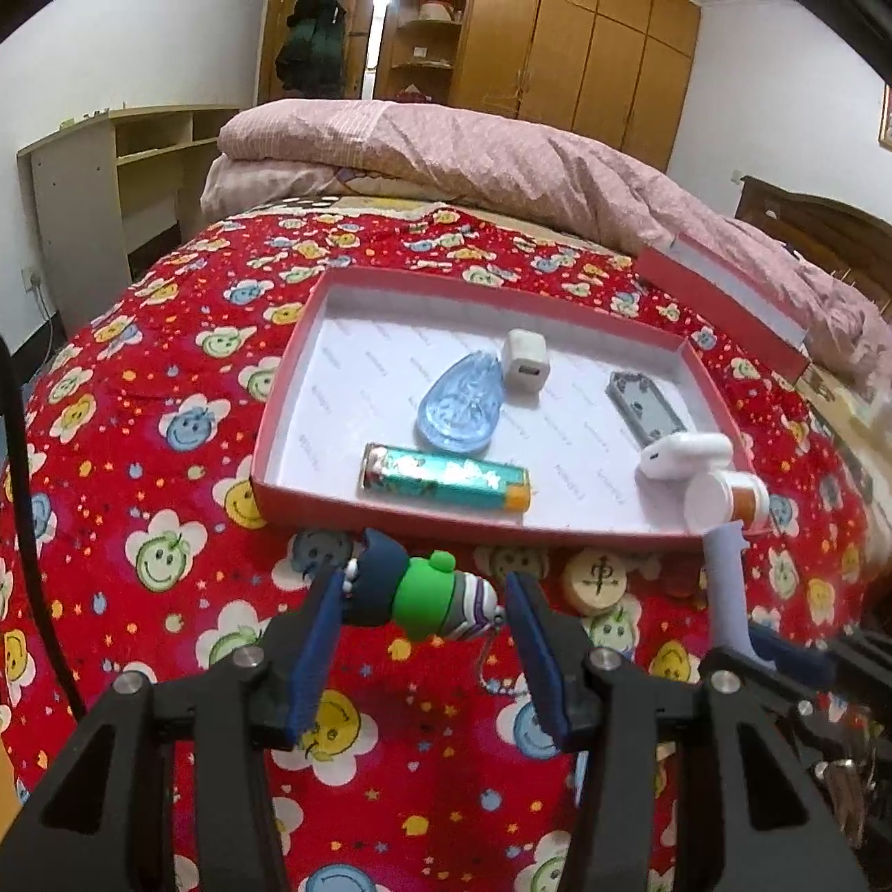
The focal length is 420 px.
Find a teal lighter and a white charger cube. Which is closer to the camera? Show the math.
Teal lighter: pixel (447, 479), depth ≈ 19.1 cm
White charger cube: pixel (525, 357), depth ≈ 23.1 cm
Comparison: 19.1 < 23.1
Answer: teal lighter
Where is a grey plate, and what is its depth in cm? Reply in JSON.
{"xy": [646, 409], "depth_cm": 25.6}
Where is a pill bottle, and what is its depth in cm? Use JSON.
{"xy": [724, 498], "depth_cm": 18.0}
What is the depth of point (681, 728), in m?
0.062
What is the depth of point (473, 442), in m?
0.214
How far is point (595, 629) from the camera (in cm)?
17.1
